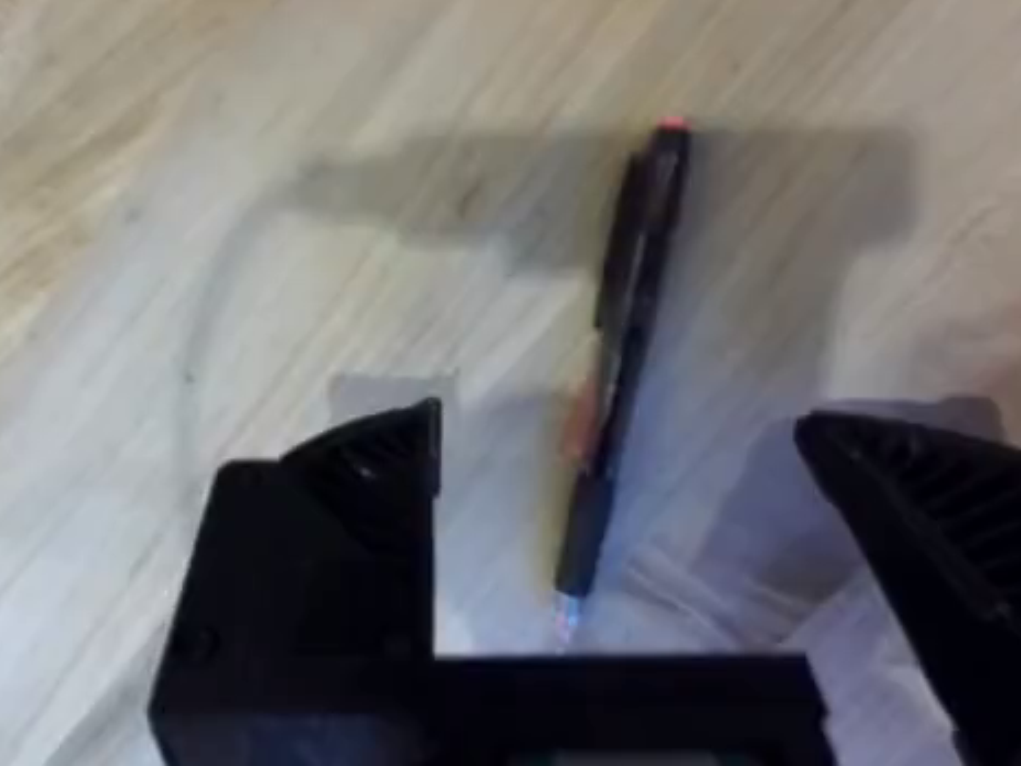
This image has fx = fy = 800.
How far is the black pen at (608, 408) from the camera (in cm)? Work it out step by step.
True size: about 14.5 cm
Edges: (564, 639), (664, 122)
Size in the image = sqrt((664 - 564)^2 + (639 - 122)^2) = 527 px
Distance = focal length * true size / size in the image = 800 * 14.5 / 527 = 22.0 cm
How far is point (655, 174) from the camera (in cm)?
20.6
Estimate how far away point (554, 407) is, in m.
0.226
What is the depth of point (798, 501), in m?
0.217
